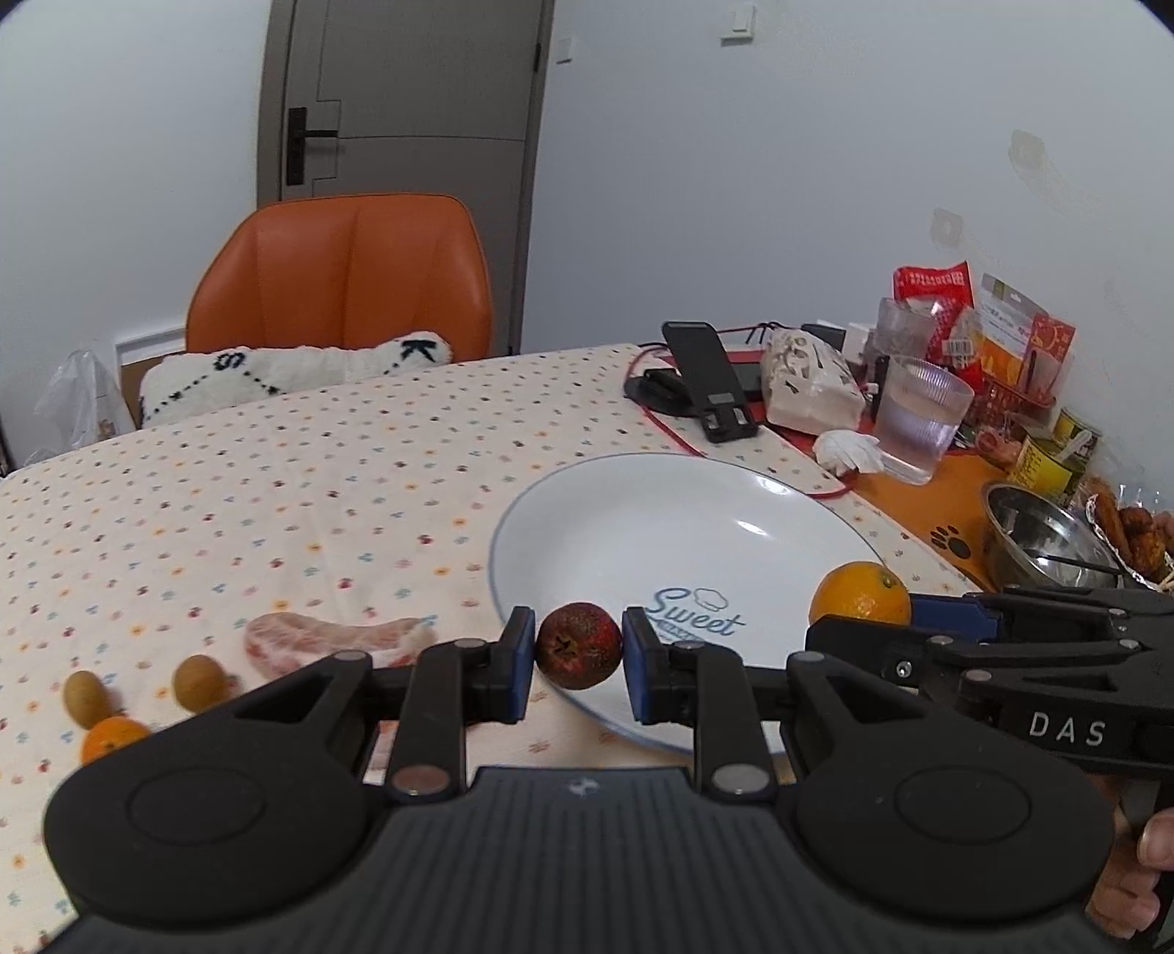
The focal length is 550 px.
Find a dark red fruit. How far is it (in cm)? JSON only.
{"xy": [580, 643], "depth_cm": 13.3}
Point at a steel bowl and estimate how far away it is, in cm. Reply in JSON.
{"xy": [1021, 518], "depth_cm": 34.9}
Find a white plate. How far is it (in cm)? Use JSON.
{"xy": [723, 551], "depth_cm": 31.5}
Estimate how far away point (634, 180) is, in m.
1.247
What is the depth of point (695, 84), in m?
0.977
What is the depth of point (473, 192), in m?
1.556
